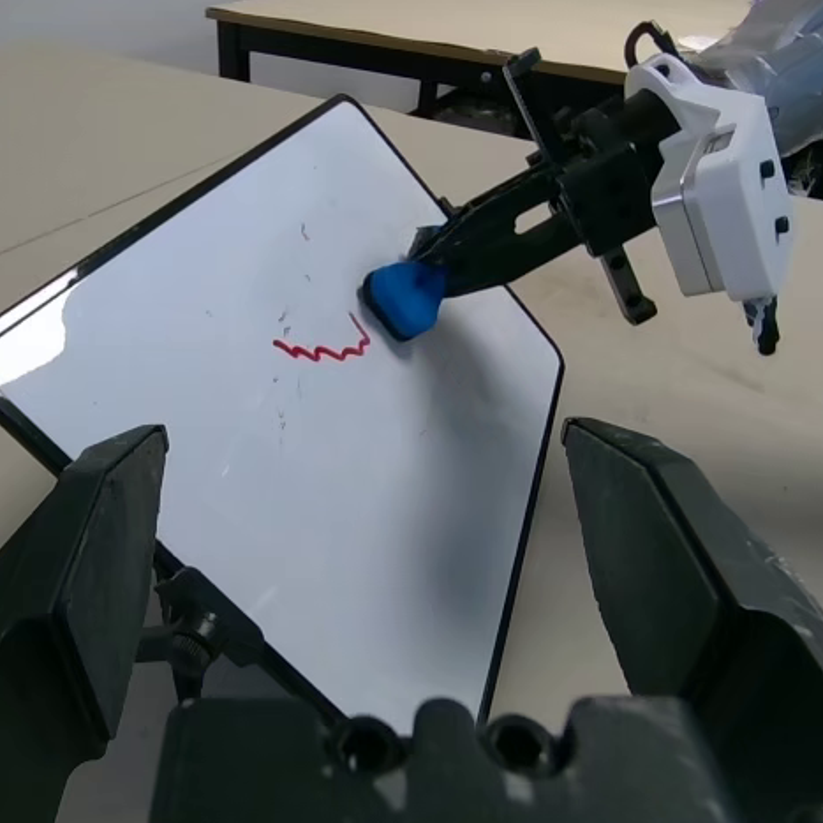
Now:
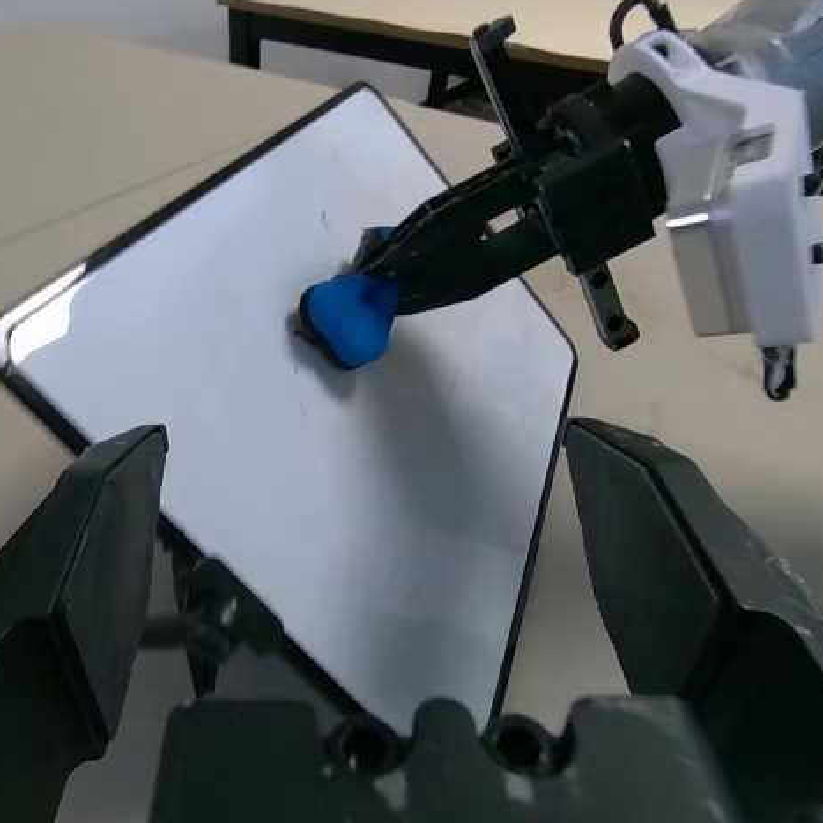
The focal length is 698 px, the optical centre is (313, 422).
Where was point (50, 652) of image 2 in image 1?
on the gripper
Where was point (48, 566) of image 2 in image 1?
on the gripper
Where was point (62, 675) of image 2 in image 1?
on the gripper
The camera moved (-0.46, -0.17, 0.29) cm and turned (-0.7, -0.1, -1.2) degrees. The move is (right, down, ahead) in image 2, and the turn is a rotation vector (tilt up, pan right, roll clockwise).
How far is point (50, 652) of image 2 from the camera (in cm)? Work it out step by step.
Match in image 1: it moves with the camera, so can't triangulate
Depth by eye ≈ 7.4 cm
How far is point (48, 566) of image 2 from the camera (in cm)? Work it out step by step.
Match in image 1: it moves with the camera, so can't triangulate
Depth by eye ≈ 7.6 cm
